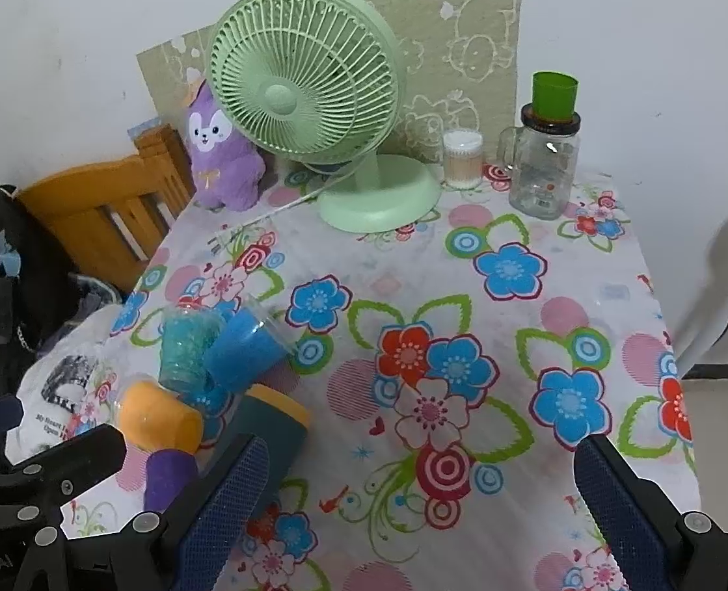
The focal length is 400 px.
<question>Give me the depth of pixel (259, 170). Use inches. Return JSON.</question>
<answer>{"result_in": 23.1}</answer>
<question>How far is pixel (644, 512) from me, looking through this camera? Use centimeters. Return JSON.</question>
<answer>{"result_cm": 6.1}</answer>
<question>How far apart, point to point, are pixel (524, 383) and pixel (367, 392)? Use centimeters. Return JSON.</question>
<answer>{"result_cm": 14.8}</answer>
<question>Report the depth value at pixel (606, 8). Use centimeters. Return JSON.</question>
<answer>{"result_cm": 35.3}</answer>
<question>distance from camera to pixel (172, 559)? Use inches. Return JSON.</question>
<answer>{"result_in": 2.5}</answer>
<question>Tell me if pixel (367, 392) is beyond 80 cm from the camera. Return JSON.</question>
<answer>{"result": false}</answer>
